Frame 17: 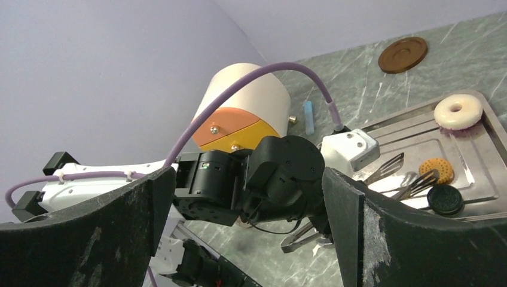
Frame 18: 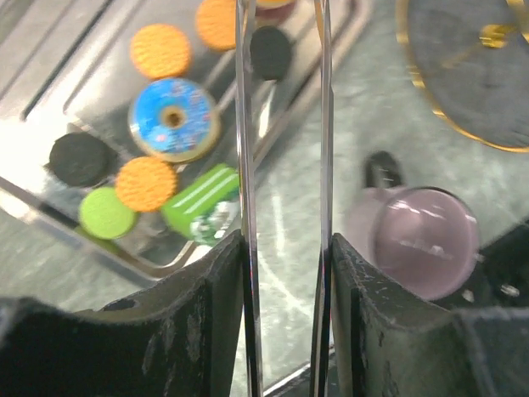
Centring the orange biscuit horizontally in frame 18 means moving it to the right.
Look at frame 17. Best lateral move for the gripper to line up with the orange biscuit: right.
